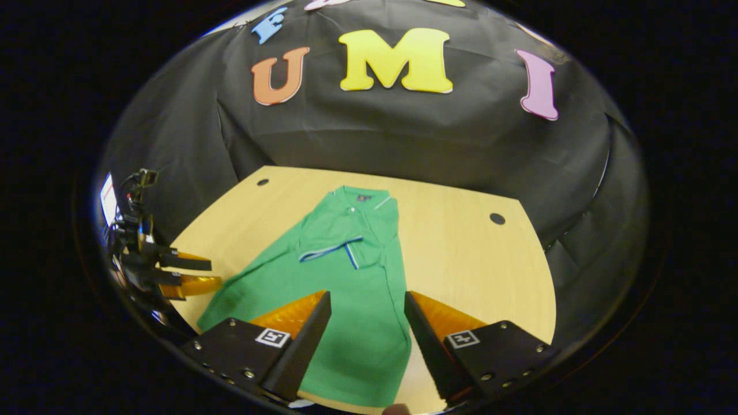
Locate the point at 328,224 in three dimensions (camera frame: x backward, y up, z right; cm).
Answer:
(-44.7, -3.3, -10.2)

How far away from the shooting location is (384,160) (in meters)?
0.630

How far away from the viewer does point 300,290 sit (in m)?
0.293

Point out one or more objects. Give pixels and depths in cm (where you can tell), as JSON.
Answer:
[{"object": "screen", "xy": [106, 199]}, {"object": "shirt", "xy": [340, 271], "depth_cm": 33.2}, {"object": "table", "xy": [461, 259], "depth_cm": 35.5}, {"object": "cabled stand", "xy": [135, 190]}]

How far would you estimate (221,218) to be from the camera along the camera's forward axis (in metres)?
0.456

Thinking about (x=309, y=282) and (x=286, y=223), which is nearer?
(x=309, y=282)

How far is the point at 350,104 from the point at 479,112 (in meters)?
0.418

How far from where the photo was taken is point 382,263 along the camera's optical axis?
345 mm

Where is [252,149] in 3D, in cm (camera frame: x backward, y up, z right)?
(-73.3, 35.6, -58.4)

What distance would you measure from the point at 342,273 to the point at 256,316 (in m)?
0.198

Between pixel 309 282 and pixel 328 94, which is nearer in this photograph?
pixel 309 282

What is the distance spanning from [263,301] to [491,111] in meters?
0.779

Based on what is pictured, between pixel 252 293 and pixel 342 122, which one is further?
pixel 342 122

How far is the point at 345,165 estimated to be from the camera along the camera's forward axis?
68.8 cm

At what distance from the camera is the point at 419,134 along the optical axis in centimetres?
52.3

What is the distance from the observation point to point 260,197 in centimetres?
55.4

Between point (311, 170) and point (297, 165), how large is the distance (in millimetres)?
81

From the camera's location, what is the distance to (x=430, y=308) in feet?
0.362
